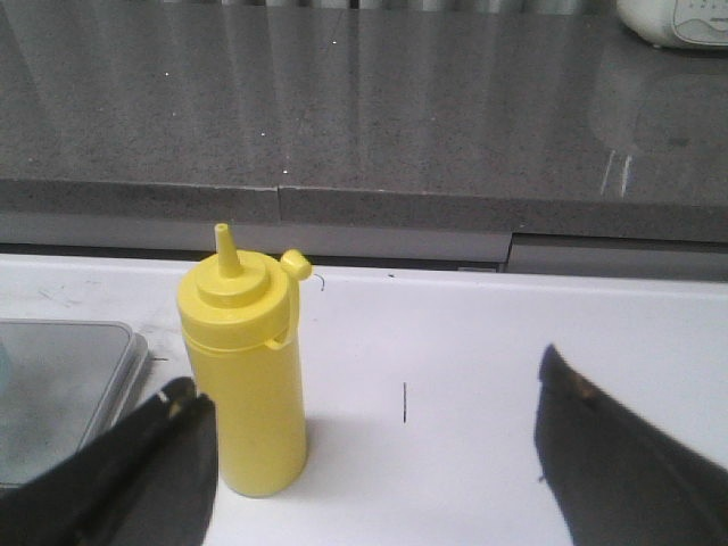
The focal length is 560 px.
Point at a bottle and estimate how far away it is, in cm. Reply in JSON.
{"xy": [239, 296], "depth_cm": 28.1}
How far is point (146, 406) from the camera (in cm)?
9.7
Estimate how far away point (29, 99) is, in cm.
65.8
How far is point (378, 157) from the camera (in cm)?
55.7
